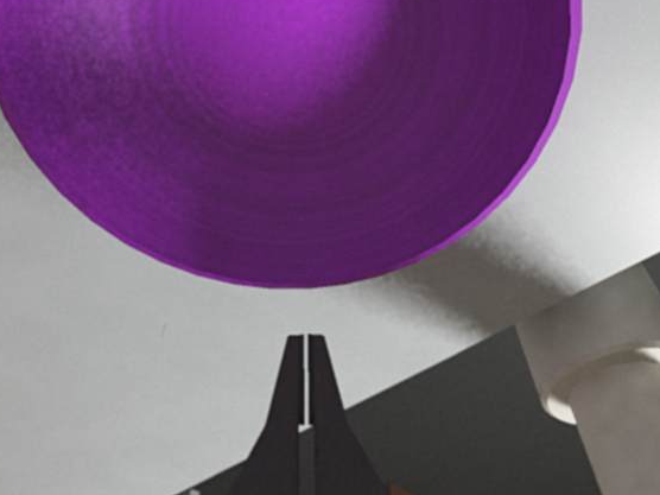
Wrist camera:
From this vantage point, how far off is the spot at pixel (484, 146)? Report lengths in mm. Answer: 199 mm.
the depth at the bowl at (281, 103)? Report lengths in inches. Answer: 8.3 in.
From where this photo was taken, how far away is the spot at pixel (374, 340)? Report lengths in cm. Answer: 32.3 cm.
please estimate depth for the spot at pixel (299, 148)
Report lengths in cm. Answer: 22.5 cm.
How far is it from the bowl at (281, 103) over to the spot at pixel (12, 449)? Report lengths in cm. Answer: 35.0 cm.
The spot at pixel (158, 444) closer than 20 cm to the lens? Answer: No.
